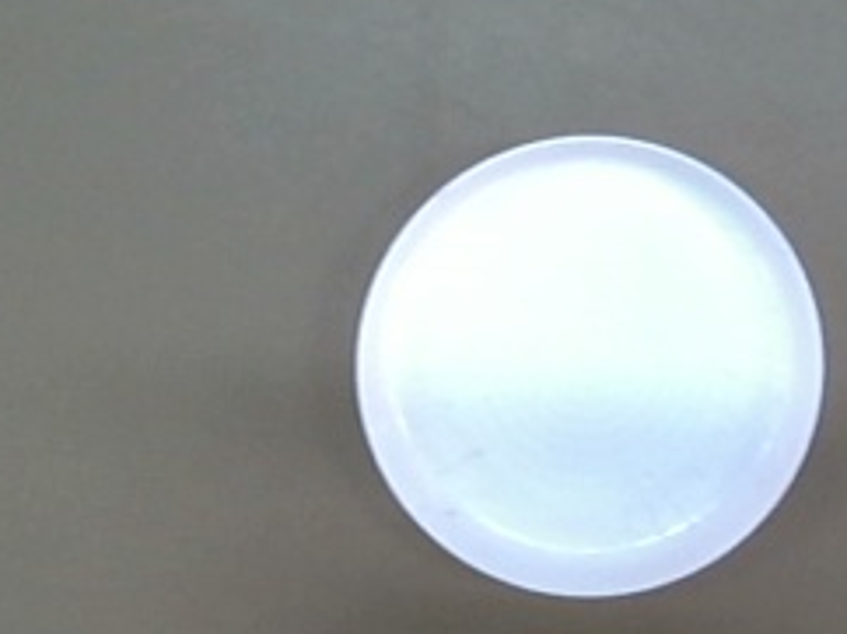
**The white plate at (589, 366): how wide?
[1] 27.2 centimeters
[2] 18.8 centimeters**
2

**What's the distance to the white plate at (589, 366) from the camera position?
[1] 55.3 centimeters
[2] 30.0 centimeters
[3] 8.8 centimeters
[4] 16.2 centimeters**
1

